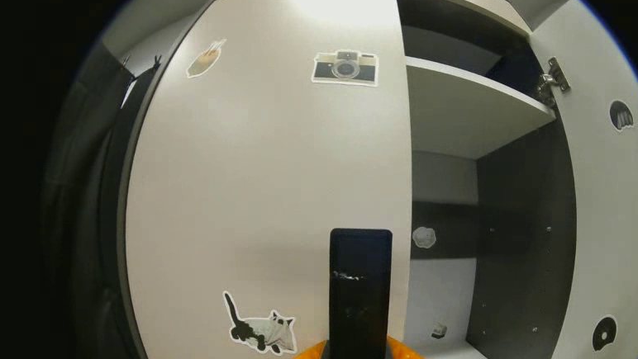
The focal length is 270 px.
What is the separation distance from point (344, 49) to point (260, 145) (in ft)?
0.415

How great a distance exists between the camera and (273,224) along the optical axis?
191mm

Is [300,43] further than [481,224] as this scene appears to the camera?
No

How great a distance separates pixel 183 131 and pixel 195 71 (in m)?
0.074

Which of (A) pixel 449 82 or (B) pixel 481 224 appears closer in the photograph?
(A) pixel 449 82

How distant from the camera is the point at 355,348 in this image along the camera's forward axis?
107 millimetres

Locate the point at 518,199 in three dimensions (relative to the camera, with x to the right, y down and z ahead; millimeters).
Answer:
(302, 20, 318)

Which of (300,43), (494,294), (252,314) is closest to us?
(252,314)

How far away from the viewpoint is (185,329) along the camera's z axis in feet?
0.575

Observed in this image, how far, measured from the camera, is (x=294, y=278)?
0.592 ft

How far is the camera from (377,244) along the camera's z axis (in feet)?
0.400

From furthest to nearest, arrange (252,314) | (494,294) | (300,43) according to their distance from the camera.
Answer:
(494,294), (300,43), (252,314)

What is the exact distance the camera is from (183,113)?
8.44 inches

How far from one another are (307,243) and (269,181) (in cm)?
6.0

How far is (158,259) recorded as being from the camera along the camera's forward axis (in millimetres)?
190

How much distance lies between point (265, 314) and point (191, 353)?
0.325ft

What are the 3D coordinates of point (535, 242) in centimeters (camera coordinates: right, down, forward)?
(30.2, 8.5, 26.9)

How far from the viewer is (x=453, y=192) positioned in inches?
16.94

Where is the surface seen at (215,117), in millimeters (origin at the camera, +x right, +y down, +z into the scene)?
(-89, -63, 211)

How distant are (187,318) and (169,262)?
5.8 centimetres

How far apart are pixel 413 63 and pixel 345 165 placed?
0.489ft

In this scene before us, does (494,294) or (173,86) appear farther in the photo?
(494,294)

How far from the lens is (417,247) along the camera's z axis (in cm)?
41.3
